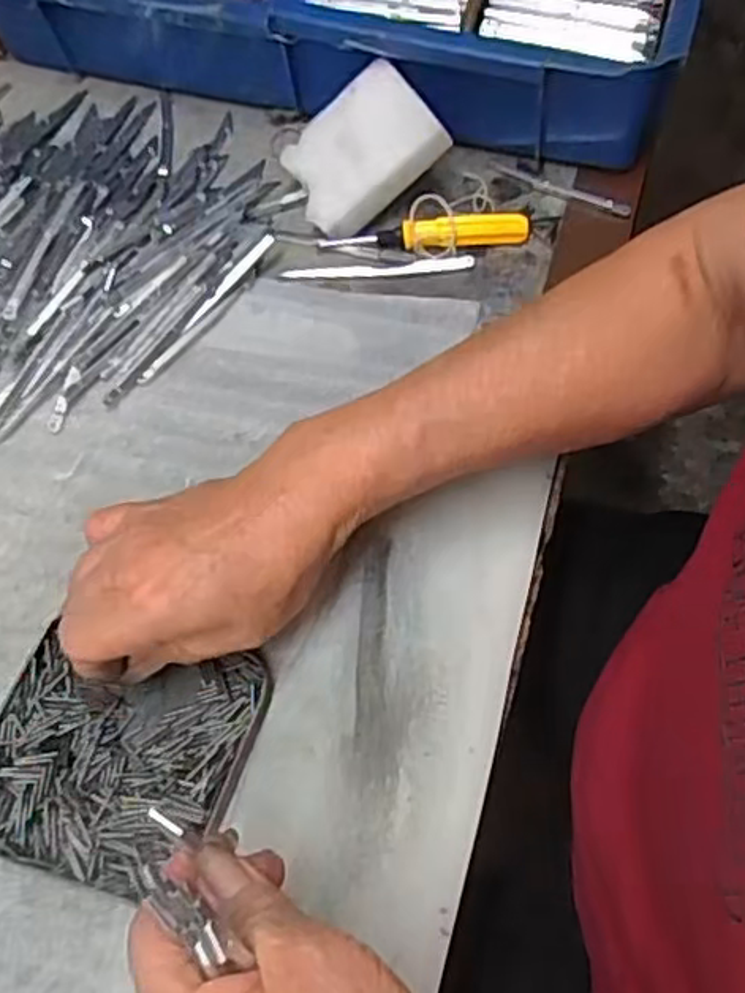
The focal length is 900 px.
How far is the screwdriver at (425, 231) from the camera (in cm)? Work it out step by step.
Opposite edges: (318, 242), (532, 226)
Actual span across the view ≈ 12.0 cm
Span in pixels = √((532 - 318)² + (242 - 226)²) = 215 px
Depth = focal length · actual span / span in pixels = 900 · 12.0 / 215 = 50.2 cm
